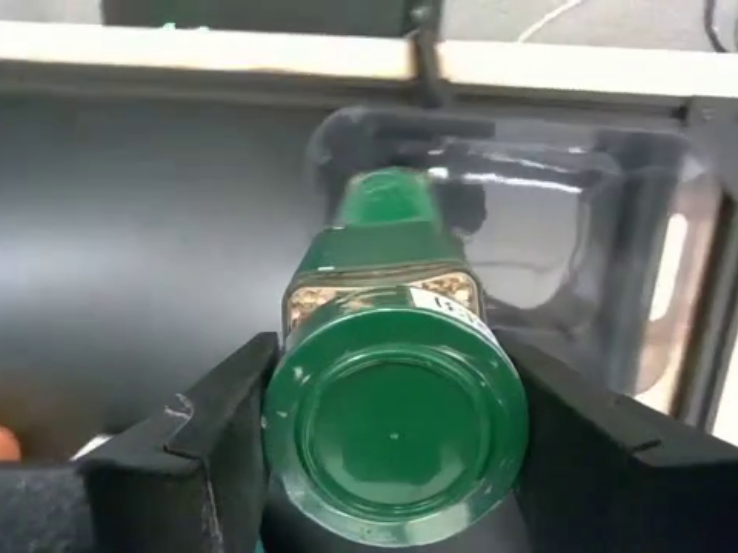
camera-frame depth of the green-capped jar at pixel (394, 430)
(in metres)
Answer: 0.087 metres
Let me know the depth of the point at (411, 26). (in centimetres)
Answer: 30.7 centimetres
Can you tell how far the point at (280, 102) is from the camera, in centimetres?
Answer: 32.2 centimetres
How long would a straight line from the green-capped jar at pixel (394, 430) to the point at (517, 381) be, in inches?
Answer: 0.9 inches
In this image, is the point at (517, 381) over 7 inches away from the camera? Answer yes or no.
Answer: No
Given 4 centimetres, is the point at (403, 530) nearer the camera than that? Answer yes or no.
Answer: No
